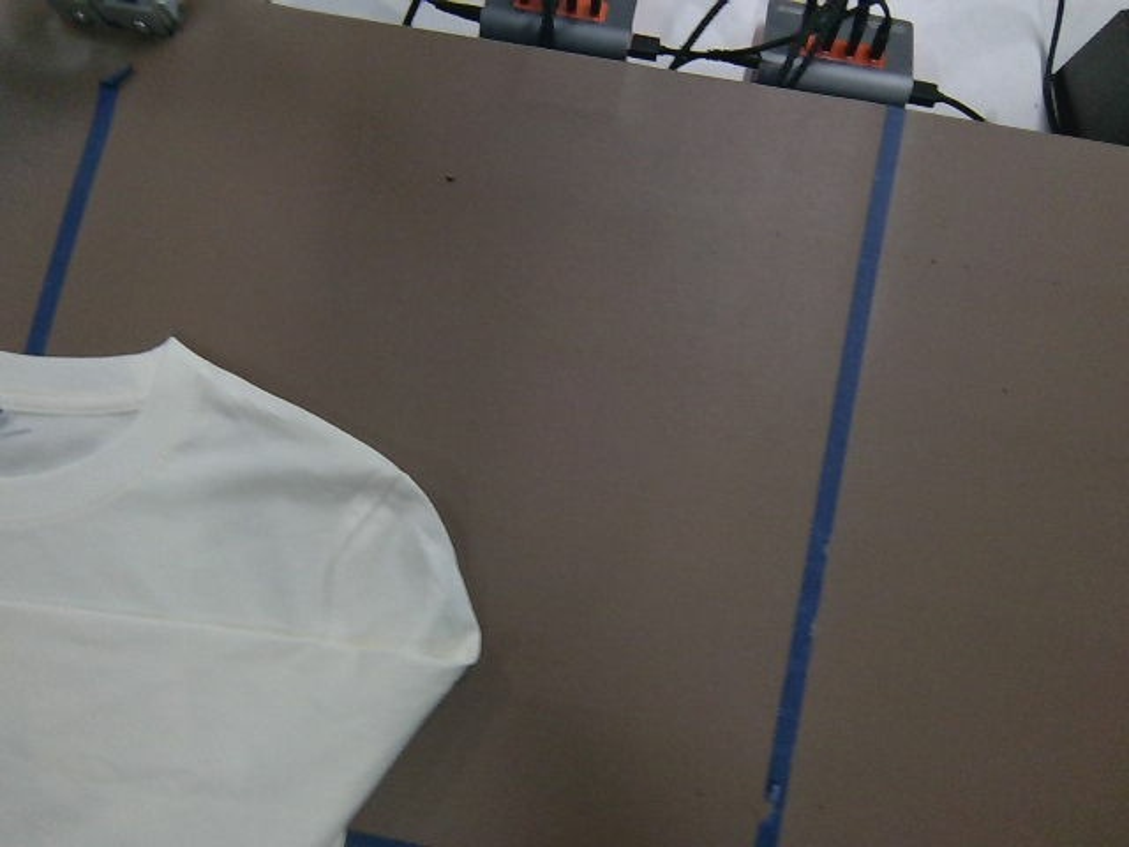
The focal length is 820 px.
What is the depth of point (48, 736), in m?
0.380
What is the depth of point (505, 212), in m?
0.413
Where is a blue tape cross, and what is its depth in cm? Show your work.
Position in the image: (108, 89)
Endpoints: (30, 354), (117, 72)
Span in pixels = √((117 - 30)² + (354 - 72)²) = 295 px
Physical span ≈ 15.3 cm
Distance = focal length × physical span / span in pixels = 820 × 15.3 / 295 = 42.5 cm
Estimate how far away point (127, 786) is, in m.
0.375
